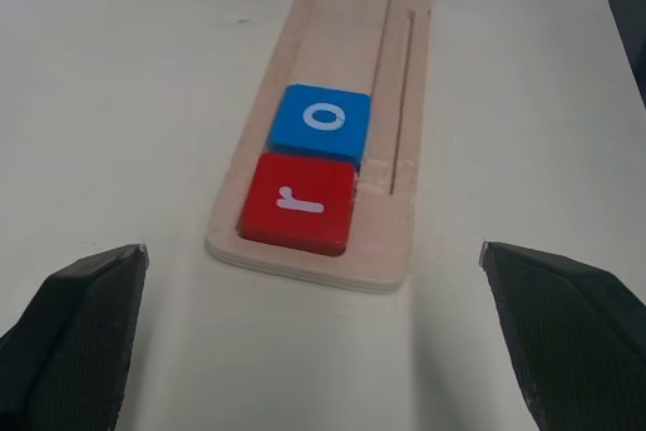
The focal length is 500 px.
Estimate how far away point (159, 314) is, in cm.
13.8
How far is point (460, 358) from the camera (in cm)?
13.0
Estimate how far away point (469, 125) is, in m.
0.18
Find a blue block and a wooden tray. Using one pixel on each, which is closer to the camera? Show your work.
Blue block: at (321, 122), depth ≈ 16.9 cm
Wooden tray: at (355, 34), depth ≈ 21.0 cm
Depths: 16.9 < 21.0
Closer to the camera: blue block
